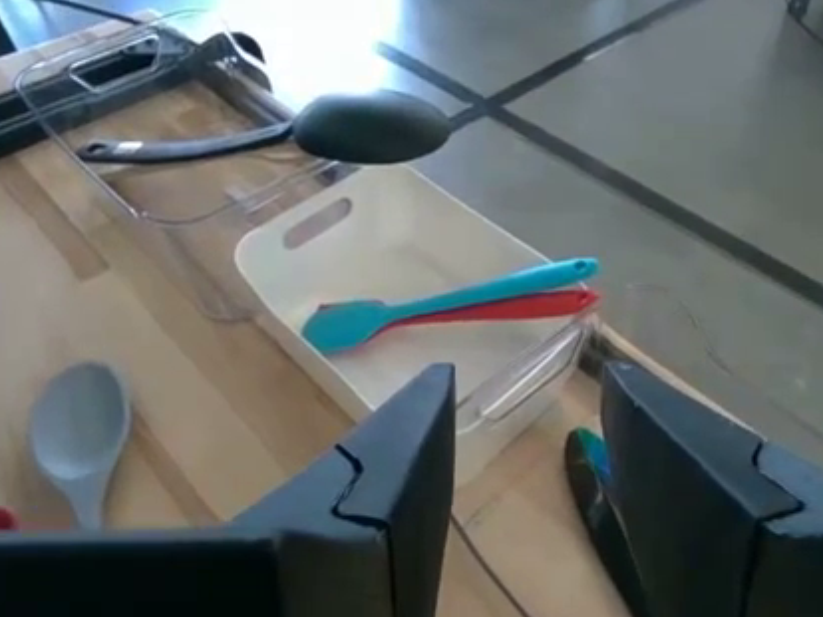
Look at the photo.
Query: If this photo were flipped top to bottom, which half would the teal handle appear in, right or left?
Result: Right
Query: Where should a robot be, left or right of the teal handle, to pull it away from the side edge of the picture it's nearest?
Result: Left
